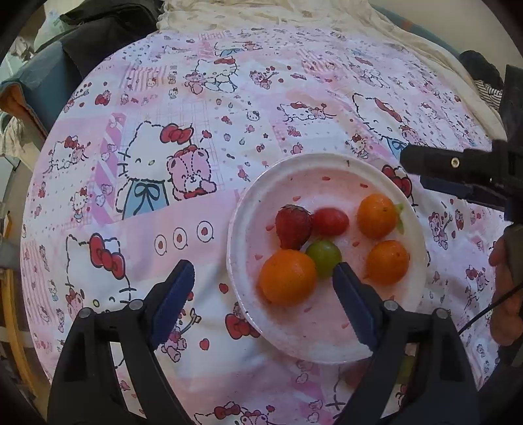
**What does the largest measure across? I need it in cm.**
4.3 centimeters

**farther from camera: the white plate or the red tomato?**
The white plate

**What is the depth value of the largest? I need it in cm.**
13.2 centimeters

